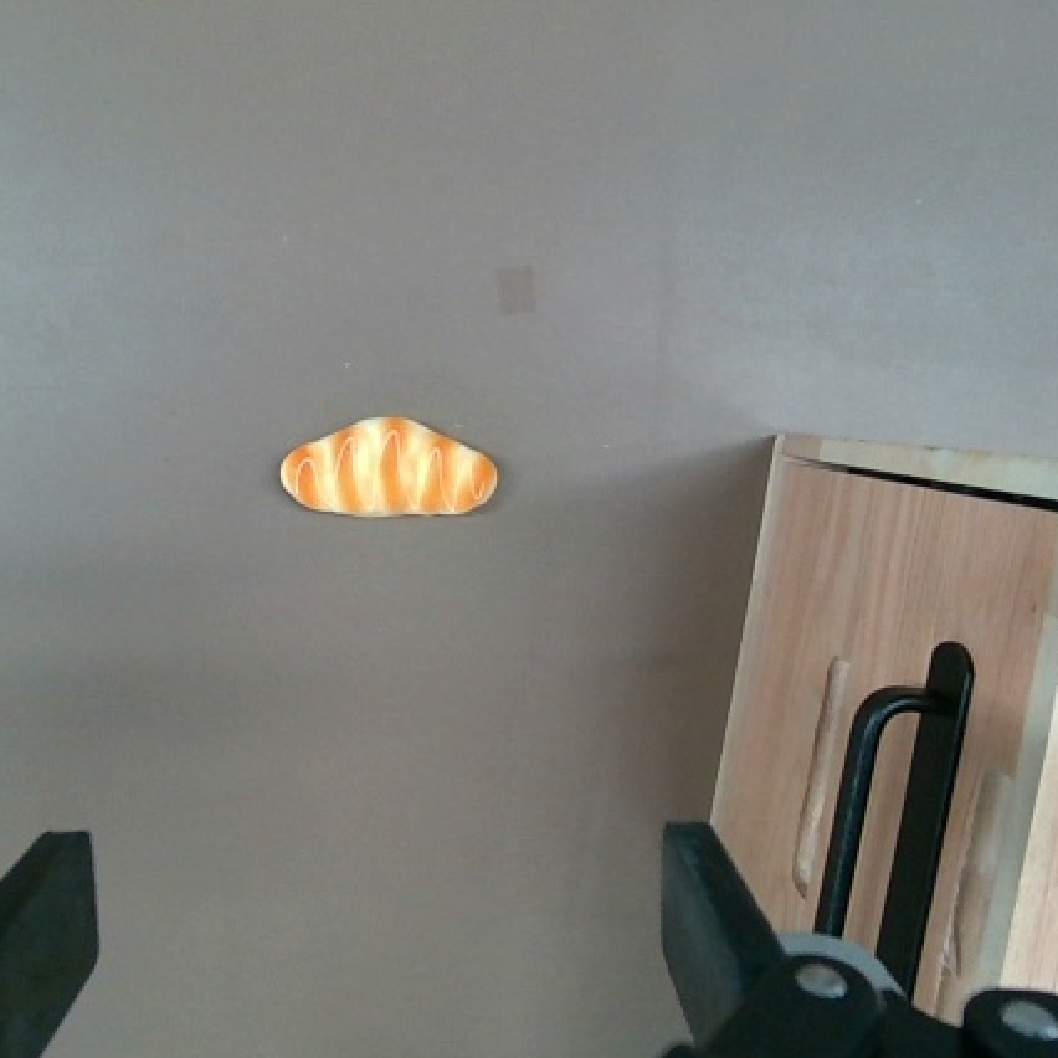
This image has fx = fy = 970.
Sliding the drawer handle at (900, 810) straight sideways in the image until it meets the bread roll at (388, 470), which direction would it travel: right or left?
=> left
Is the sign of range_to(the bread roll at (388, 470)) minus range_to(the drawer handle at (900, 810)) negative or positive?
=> positive
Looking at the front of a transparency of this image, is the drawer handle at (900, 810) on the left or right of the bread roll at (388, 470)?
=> right
